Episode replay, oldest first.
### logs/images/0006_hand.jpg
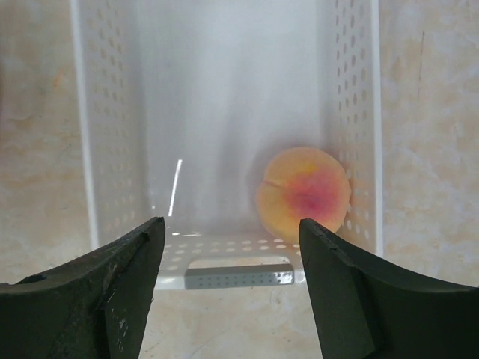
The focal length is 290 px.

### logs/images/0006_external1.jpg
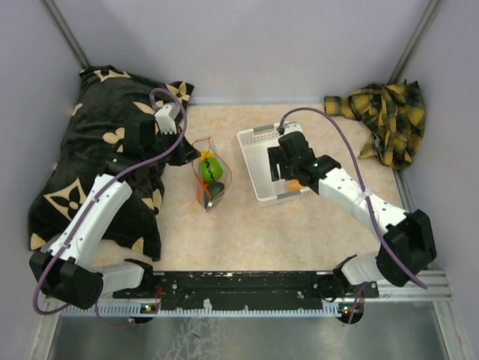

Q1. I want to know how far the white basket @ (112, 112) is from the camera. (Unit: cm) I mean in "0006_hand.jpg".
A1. ~22.9 centimetres

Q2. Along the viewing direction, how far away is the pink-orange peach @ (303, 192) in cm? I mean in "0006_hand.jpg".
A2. ~21.9 centimetres

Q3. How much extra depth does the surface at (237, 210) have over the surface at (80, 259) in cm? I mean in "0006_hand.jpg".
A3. ~19.9 centimetres

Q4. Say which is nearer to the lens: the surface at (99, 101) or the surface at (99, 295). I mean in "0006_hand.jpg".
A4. The surface at (99, 295)

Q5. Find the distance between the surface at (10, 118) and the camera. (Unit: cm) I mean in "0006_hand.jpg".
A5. ~28.2 centimetres

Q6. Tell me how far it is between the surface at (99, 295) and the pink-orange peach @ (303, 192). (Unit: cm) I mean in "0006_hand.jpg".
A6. ~16.7 centimetres

